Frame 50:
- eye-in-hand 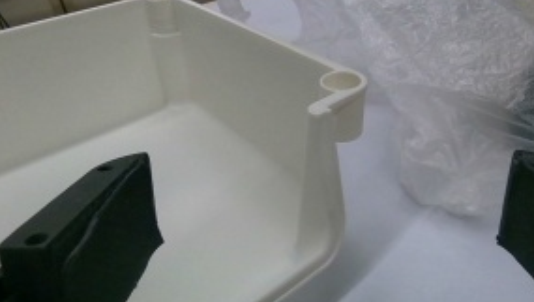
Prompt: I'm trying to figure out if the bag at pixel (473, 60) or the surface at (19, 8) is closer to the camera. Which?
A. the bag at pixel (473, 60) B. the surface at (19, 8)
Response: A.

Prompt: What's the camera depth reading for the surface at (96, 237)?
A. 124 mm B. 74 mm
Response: B.

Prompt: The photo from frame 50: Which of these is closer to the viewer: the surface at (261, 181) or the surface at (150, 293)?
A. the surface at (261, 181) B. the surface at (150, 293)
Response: B.

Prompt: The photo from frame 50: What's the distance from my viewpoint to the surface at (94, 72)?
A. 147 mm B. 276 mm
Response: B.

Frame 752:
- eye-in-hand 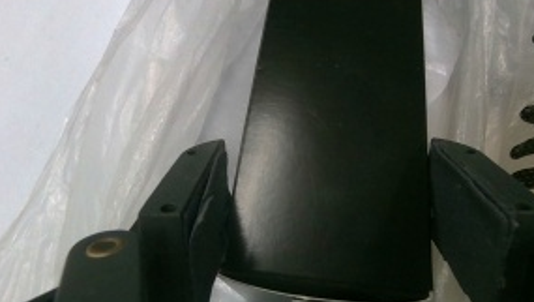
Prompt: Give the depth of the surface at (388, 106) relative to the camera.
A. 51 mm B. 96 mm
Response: B.

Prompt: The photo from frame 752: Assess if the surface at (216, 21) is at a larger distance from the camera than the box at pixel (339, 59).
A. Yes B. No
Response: A.

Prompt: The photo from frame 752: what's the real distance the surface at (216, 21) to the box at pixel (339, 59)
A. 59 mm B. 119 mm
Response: B.

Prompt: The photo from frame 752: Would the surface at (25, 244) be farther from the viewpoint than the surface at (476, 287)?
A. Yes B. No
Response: A.

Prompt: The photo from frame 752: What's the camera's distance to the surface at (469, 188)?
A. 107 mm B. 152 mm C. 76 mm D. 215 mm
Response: C.

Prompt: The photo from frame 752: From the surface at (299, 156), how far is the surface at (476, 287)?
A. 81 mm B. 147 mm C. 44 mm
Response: C.

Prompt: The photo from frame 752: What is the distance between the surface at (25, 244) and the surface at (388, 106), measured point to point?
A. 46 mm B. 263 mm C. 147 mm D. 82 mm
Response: C.

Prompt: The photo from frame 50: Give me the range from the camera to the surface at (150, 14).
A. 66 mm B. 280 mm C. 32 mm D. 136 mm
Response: B.

